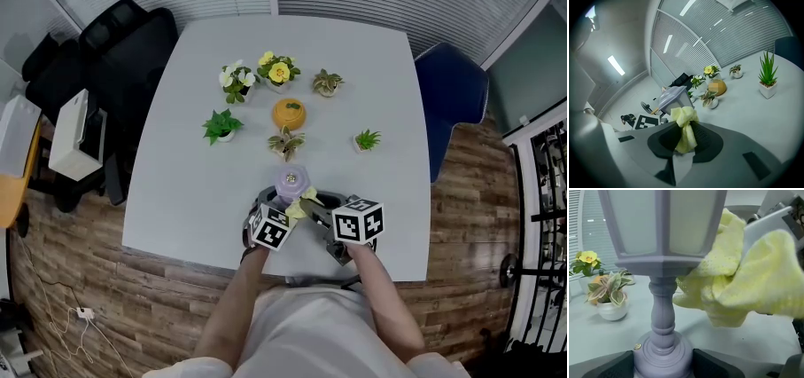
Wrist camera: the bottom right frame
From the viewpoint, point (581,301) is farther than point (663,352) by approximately 10.0 cm.
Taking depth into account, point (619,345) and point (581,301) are 23.8 cm apart.
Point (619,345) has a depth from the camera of 8.7 cm.
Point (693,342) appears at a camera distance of 12.4 cm.
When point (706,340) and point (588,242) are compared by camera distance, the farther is point (588,242).
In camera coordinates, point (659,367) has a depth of 5.8 cm.
